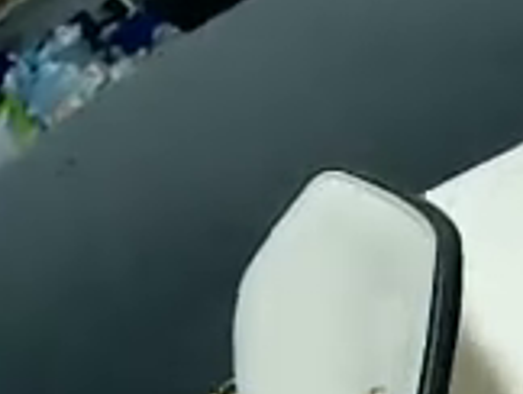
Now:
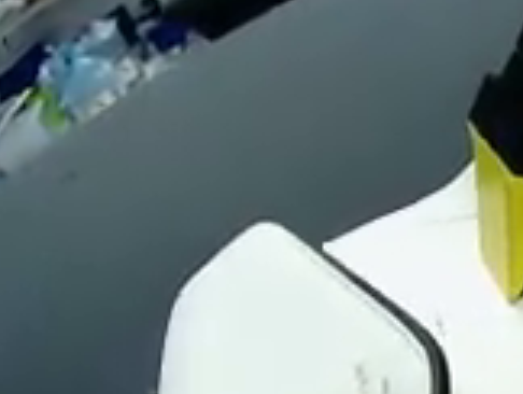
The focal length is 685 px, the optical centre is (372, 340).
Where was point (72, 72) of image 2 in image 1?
[38, 79]
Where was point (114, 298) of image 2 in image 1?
[130, 288]
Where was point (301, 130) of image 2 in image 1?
[323, 101]
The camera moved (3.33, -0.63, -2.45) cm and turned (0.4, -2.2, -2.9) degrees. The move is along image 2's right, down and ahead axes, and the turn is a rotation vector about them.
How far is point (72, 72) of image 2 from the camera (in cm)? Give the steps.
Match in image 1: (38, 79)
Lens distortion: too large to triangulate
Depth by eye ≈ 337.4 cm
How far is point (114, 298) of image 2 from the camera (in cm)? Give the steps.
Match in image 1: (130, 288)
Lens distortion: too large to triangulate
Depth by eye ≈ 34.4 cm
